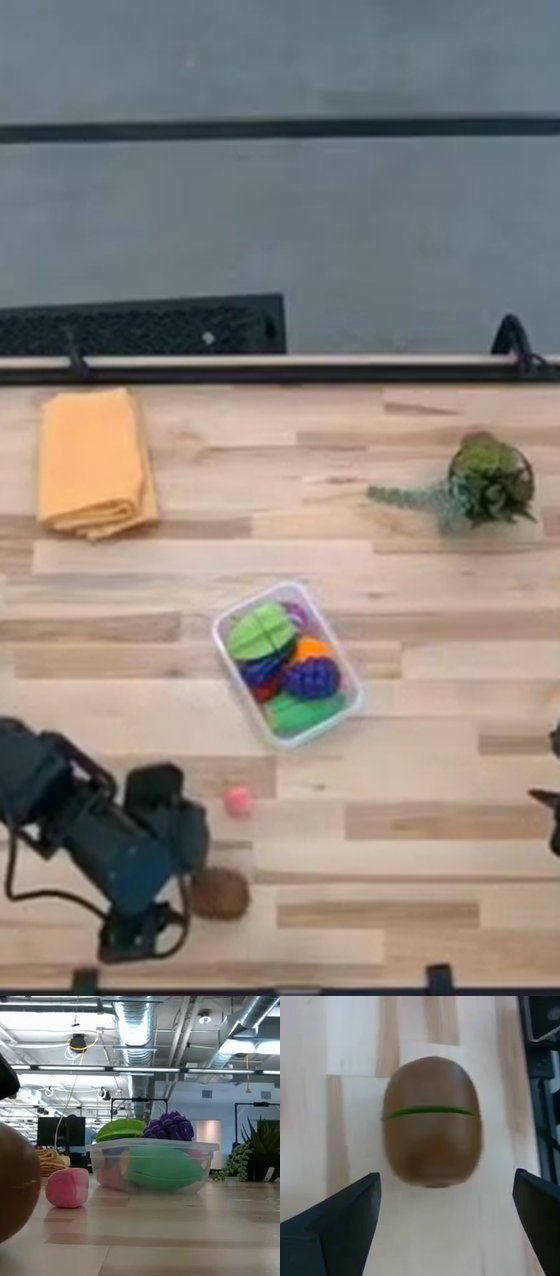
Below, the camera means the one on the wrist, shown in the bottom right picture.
Which is farther out, the surface at (x=349, y=1228) or the brown kiwi seen at (x=433, y=1121)? Reply in plain English. The brown kiwi seen at (x=433, y=1121) is further away.
Which is farther out, the surface at (x=351, y=1133) or the surface at (x=491, y=1029)? Reply in plain English. The surface at (x=491, y=1029) is further away.
Which is farther out, the surface at (x=298, y=1085) or the surface at (x=549, y=1262)? Reply in plain English. The surface at (x=298, y=1085) is further away.
Which is farther out, the surface at (x=544, y=1122) or the surface at (x=342, y=1097)? Reply in plain English. The surface at (x=544, y=1122) is further away.
Can you estimate how far the brown kiwi seen at (x=433, y=1121) is from the surface at (x=544, y=1122)? Reply in plain English. Approximately 4 inches.
How far from the surface at (x=342, y=1097) is the surface at (x=549, y=1262)? Reply in plain English. About 5 inches, straight-line.
